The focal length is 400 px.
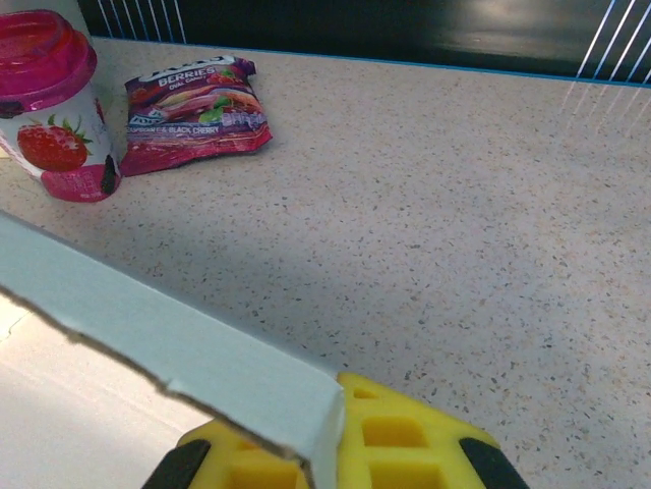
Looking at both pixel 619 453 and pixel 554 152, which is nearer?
pixel 619 453

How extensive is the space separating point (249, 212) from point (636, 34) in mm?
461

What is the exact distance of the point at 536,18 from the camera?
1.433 ft

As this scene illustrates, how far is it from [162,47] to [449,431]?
1.872ft

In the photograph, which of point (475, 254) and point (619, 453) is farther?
point (475, 254)

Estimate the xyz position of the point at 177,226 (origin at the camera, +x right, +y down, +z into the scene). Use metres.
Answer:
(-0.112, -0.016, 0.297)

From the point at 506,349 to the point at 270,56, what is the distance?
42.3 centimetres

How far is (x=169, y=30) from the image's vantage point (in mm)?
529

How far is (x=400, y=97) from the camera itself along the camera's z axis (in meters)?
0.419

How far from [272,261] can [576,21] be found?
0.431m

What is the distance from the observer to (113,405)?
20.9 centimetres

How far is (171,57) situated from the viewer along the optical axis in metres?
0.483

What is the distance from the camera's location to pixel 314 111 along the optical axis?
0.401 metres

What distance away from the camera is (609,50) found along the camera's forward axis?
0.445 metres

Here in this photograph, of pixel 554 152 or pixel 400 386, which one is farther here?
pixel 554 152

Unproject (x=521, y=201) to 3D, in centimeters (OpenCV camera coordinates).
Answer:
(15.4, -3.8, 31.4)

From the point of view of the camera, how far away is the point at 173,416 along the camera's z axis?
0.673 ft
